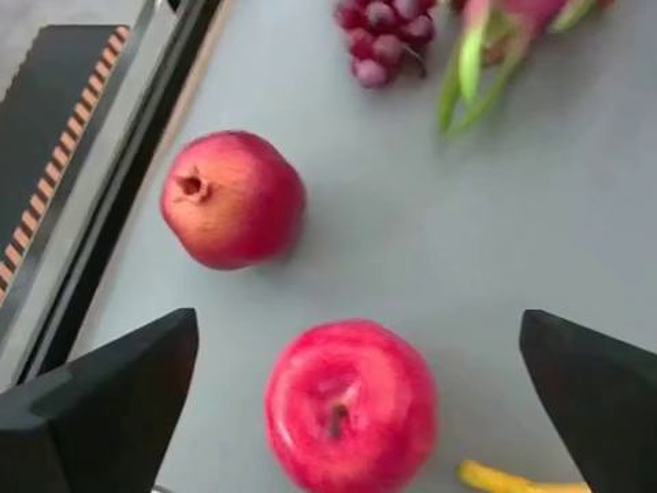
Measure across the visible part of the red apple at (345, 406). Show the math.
True size ≈ 6.8 cm
Endpoints: (264, 406), (435, 406)
Size in the image = 435 − 264 = 171 px
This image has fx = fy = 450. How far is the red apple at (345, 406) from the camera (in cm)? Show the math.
Depth = focal length × true size / size in the image = 450 × 6.8 / 171 = 17.9 cm
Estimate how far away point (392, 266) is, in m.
0.245
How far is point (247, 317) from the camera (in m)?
0.258
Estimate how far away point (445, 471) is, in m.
0.207
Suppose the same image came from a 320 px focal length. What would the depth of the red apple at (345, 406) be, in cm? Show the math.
Depth = focal length × true size / size in the image = 320 × 6.8 / 171 = 12.7 cm
